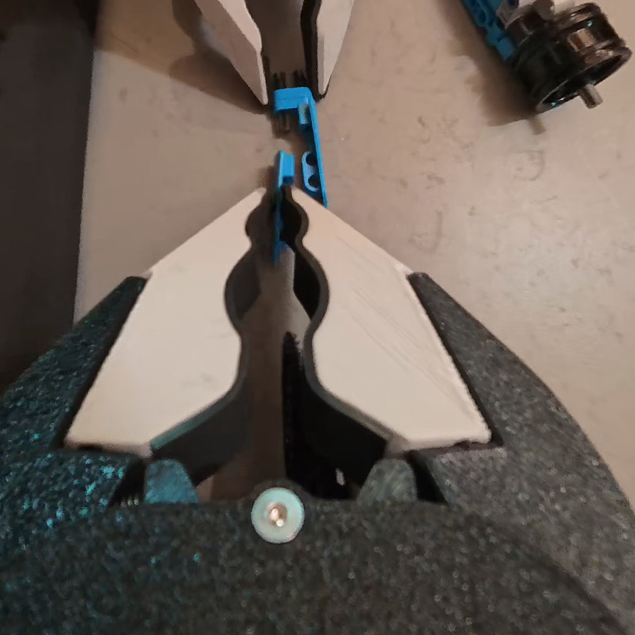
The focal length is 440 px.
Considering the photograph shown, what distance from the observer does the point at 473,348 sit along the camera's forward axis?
8.3 cm

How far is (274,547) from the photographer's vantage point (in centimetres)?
5.7

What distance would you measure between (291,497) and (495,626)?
0.080 feet

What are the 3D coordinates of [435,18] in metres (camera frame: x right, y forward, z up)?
(0.046, 0.158, 0.120)

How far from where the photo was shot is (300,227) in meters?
0.114

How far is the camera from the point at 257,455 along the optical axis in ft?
0.509

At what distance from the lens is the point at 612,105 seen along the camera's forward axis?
16.3 cm

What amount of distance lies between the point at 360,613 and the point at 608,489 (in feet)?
0.125

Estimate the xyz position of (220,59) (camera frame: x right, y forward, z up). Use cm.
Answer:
(-3.9, 15.2, 10.1)

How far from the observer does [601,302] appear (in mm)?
164

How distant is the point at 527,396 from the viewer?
3.00 inches

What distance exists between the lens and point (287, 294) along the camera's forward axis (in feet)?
0.509

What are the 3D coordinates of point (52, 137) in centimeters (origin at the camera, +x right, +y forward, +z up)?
(-9.2, 13.4, 6.3)

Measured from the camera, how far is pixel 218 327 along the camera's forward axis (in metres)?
0.082
